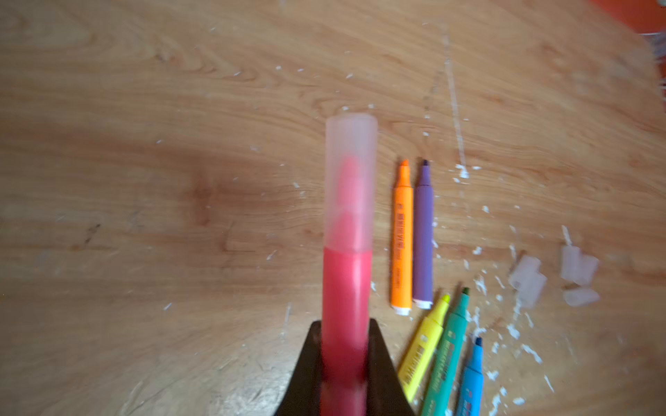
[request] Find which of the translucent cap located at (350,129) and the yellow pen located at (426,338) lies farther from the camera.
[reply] yellow pen
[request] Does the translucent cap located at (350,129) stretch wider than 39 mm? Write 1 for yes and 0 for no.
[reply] 0
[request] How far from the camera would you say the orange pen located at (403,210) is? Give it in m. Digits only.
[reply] 0.202
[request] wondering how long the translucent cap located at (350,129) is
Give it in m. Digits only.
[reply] 0.042
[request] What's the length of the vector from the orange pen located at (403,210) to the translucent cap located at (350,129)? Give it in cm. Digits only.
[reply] 13.9
